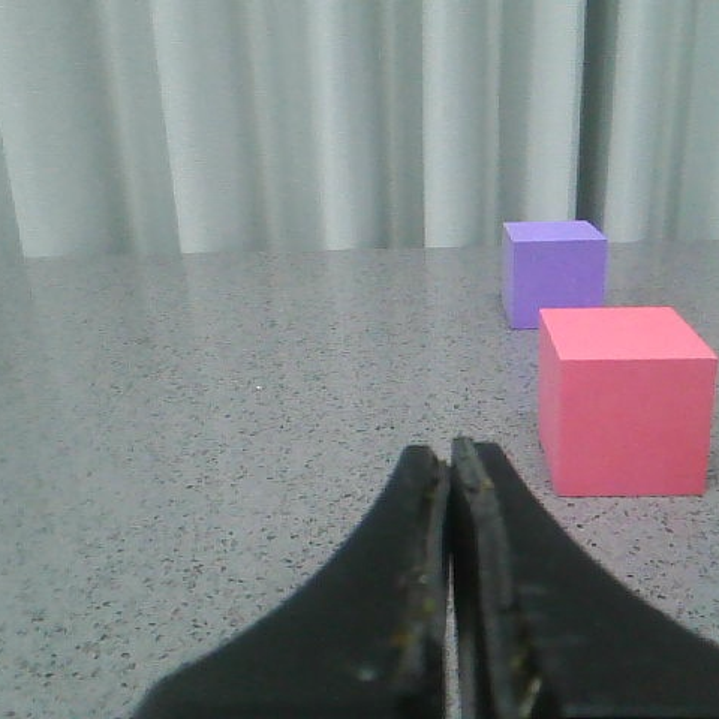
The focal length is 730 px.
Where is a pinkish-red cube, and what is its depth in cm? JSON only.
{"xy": [628, 373], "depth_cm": 27.8}
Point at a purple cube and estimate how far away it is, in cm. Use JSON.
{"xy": [554, 261], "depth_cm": 46.7}
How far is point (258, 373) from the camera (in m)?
0.420
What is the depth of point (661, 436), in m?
0.288
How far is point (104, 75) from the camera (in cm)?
65.1
